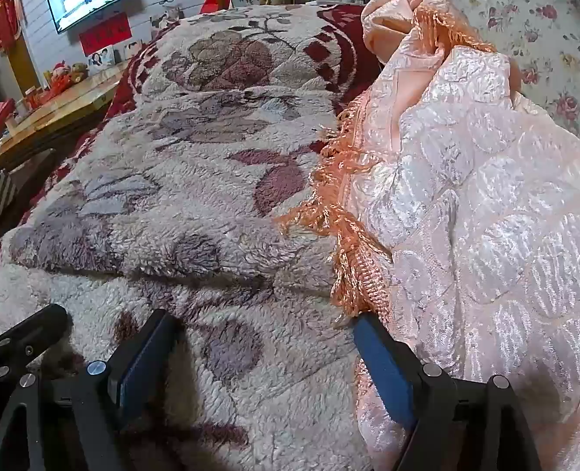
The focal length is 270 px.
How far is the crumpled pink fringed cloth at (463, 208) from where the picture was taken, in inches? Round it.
4
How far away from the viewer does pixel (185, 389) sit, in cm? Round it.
8
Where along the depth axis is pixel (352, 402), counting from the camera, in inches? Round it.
3
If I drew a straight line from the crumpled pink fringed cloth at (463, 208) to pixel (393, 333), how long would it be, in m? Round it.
0.06
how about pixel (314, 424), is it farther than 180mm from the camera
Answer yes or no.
No.
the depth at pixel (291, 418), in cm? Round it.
8
